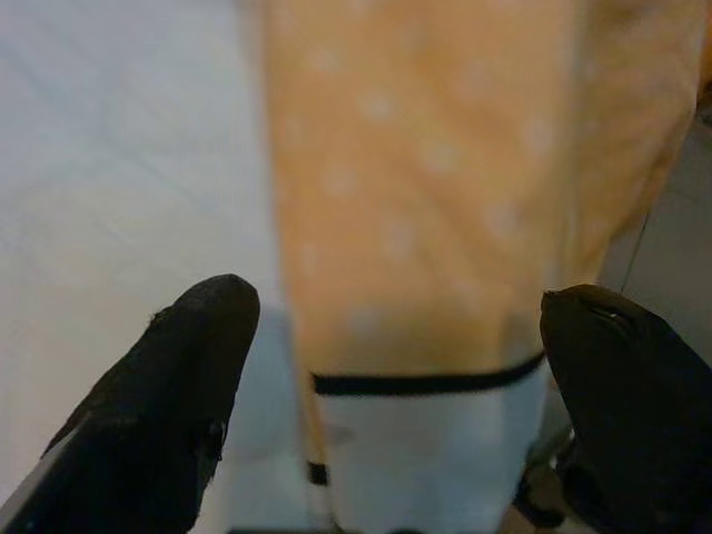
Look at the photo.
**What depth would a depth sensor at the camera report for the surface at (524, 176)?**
12.4cm

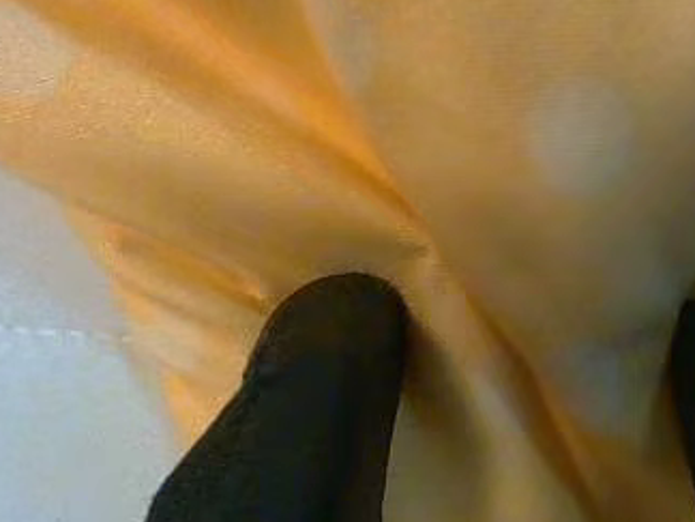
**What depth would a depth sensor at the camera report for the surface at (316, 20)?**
7.5cm

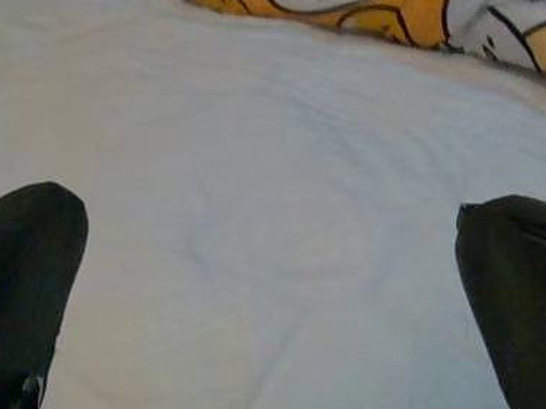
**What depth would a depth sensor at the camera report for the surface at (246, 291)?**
36.6cm

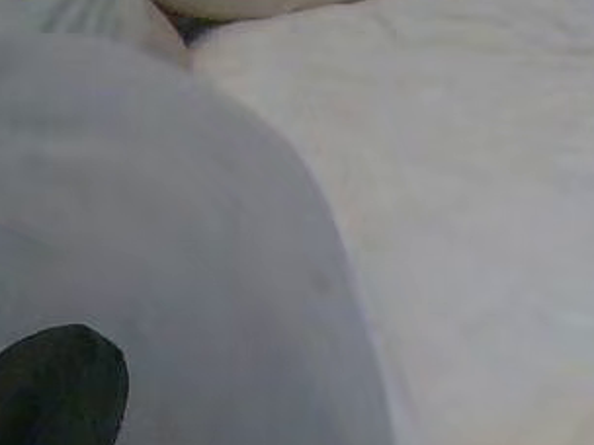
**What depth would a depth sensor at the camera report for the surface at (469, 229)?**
55.2cm

